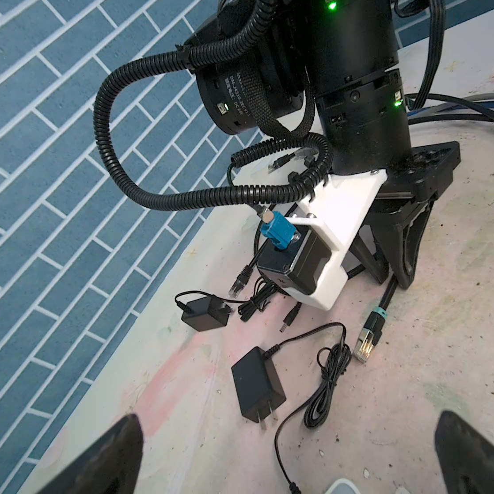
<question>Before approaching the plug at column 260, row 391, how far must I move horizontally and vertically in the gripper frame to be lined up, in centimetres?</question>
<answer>2.0 centimetres to the left, 12.8 centimetres down</answer>
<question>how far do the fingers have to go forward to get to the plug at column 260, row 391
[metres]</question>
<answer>0.120 metres</answer>
